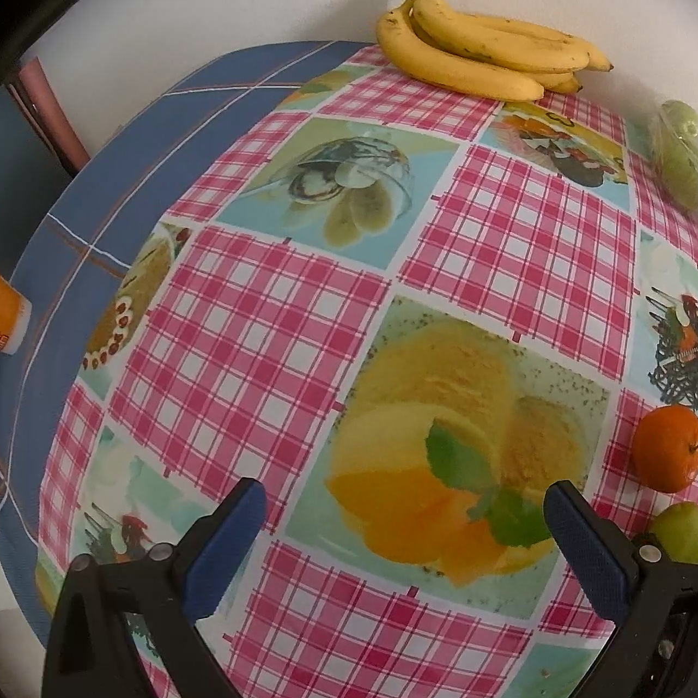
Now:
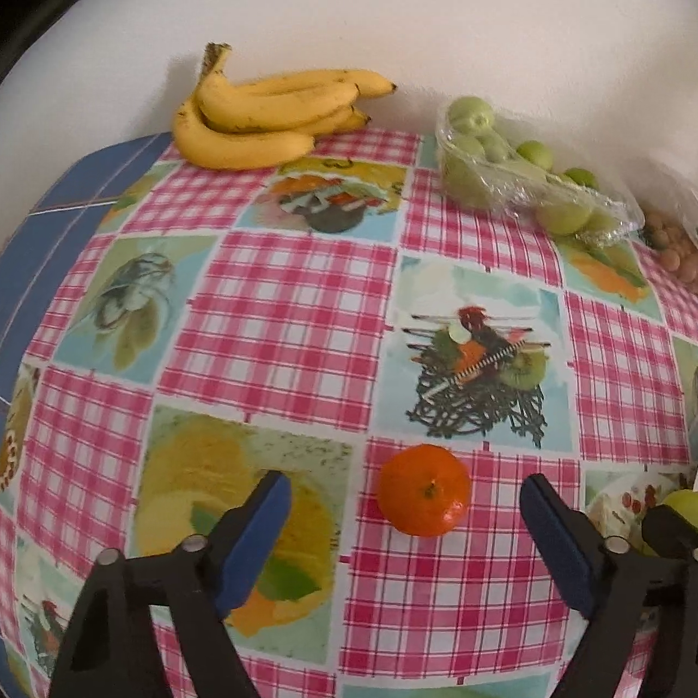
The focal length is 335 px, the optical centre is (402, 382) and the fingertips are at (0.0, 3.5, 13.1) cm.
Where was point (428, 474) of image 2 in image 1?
[693, 431]
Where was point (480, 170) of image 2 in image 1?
out of view
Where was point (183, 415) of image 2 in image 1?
[436, 315]
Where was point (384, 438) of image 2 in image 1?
[633, 393]
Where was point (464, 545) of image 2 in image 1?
[667, 509]
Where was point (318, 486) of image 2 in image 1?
[578, 425]
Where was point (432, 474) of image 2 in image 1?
[695, 432]
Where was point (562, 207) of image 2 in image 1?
out of view
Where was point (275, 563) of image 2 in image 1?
[520, 501]
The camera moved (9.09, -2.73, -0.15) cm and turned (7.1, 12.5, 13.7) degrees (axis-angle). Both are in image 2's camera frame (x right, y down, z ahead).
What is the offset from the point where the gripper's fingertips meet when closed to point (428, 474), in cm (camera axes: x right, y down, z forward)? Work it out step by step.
Same point in image 1: (693, 431)
Lens distortion: too large to triangulate
Depth ≈ 12.5 cm
Right of the camera = (x - centre x) × depth / focal length = (428 - 402) × 12.5 / 335 = 1.0 cm
Down from the camera = (y - centre y) × depth / focal length = (474 - 382) × 12.5 / 335 = 3.4 cm
From the fingertips = (right, down, depth) - fingertips = (1.0, 3.4, 12.5) - (0.0, 3.5, 13.1) = (1.0, -0.1, -0.6) cm
Between the fingers? yes
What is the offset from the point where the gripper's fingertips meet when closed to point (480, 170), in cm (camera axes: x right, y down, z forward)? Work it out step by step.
Same point in image 1: out of view, so can't triangulate
Depth ≈ 18.9 cm
Right of the camera ≈ 5.3 cm
Down from the camera ≈ -14.3 cm
From the fingertips = (right, down, depth) - fingertips = (5.3, -14.3, 18.9) - (0.0, 3.5, 13.1) = (5.3, -17.8, 5.8) cm
Between the fingers? no
